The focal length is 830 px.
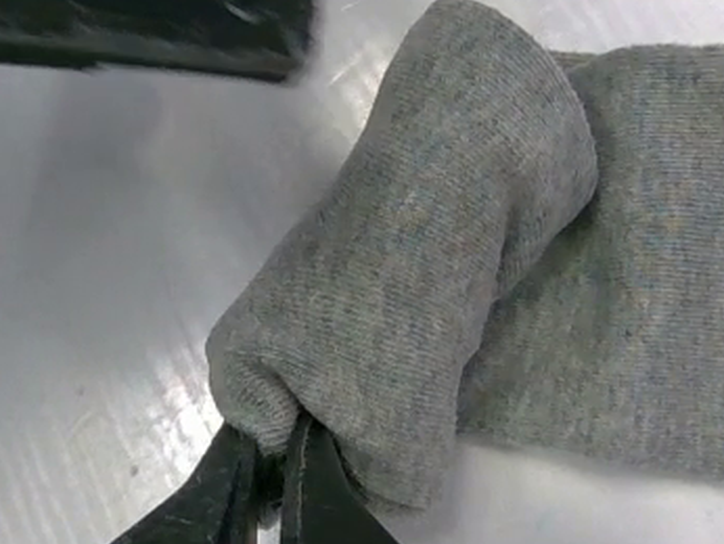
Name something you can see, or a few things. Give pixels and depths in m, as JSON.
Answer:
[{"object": "grey sock", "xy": [442, 233], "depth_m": 0.133}]

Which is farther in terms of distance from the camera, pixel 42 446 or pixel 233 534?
pixel 42 446

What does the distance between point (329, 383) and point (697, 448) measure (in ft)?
0.234

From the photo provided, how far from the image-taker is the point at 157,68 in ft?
0.307

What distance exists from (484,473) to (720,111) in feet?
0.265

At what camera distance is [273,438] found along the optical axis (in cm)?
12.5

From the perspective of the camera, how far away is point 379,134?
139 mm

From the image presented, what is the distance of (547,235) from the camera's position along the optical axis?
0.489 feet

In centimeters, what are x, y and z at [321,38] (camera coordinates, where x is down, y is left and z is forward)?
(-5.1, 0.9, 18.6)

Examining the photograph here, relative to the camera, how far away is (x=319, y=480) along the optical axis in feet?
0.348

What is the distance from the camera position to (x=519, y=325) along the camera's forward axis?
161mm

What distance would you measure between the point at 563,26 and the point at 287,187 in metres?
0.066

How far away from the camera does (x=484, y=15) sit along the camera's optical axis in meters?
0.138

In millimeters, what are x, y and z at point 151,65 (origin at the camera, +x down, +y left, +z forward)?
(-23, 24, 93)

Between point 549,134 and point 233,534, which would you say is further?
point 549,134

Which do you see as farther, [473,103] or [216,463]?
[473,103]

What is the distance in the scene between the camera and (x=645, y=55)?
0.162 meters
